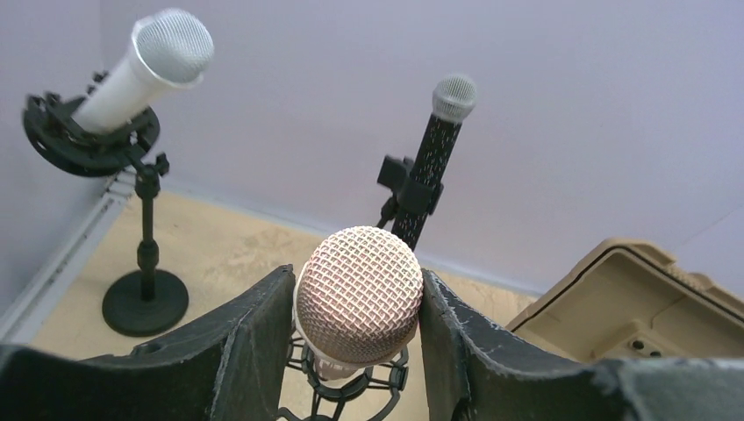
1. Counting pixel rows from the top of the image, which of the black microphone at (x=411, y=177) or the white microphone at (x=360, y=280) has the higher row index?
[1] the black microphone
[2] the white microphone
2
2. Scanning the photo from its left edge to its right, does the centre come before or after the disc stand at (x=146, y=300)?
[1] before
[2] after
2
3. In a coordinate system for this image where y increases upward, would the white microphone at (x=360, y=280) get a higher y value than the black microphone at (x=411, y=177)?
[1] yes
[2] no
2
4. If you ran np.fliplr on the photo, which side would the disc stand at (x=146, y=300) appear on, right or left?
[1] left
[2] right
2
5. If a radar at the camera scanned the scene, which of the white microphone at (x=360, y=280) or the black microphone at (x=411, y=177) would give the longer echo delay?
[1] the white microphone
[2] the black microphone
2
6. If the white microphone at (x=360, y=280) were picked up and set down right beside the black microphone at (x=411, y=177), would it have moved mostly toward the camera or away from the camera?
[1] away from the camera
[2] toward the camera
1
